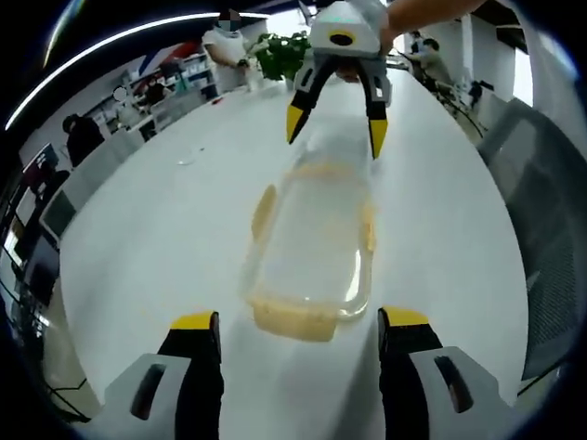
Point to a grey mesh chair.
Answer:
(545, 229)

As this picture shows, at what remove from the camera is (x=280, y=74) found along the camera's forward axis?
0.662 m

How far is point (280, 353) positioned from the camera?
4.89 inches

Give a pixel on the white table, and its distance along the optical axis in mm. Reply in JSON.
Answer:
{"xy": [136, 239], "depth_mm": 238}

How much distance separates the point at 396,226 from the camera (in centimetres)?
18.3

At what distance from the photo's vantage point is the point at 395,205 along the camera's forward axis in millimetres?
200

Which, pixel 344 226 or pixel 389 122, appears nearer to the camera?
pixel 344 226

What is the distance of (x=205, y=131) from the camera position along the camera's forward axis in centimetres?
50.0

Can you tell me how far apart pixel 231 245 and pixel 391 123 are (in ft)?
1.272

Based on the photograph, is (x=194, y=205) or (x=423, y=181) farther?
(x=194, y=205)

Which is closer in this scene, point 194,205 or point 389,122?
point 194,205

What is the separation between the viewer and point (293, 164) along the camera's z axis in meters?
0.282

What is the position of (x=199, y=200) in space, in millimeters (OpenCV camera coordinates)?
(-138, -28, 265)

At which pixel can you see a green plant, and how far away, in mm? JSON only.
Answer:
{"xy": [285, 53], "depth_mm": 539}

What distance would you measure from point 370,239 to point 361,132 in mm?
257

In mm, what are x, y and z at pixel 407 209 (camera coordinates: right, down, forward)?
(127, -12, 194)

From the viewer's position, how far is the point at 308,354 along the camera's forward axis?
0.396 feet

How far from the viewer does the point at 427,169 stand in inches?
9.25

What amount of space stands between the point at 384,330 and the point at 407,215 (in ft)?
0.476

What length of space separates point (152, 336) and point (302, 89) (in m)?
0.323

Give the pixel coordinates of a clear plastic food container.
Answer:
(314,248)
